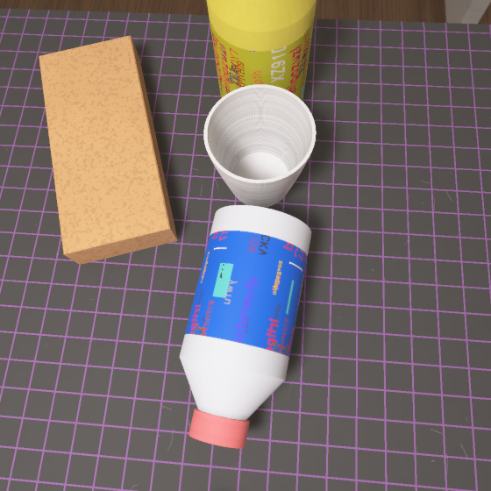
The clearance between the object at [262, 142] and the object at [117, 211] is 38 millimetres.
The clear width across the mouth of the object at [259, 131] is 59 millimetres.
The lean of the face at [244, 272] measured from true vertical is 86 degrees.
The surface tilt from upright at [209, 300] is 54 degrees.
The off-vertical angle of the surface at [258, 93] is 7 degrees.
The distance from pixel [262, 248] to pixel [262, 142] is 100 millimetres.
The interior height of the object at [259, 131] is 58 millimetres.
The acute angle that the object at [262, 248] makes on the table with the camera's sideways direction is 78 degrees.
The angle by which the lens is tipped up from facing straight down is 17 degrees.
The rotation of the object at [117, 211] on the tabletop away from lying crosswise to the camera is 76 degrees.
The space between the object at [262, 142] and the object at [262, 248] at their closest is 12 millimetres.
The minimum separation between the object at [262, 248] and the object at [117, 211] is 26 millimetres.
